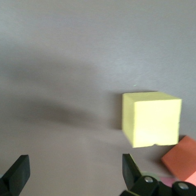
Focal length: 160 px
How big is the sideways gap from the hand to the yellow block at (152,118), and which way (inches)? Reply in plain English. The left/right displacement of the yellow block at (152,118) relative to the tool tip is 3.7 in right.
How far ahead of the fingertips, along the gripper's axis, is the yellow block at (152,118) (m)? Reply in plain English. In the gripper's forward direction, the gap from the tips to the yellow block at (152,118) measures 0.040 m.
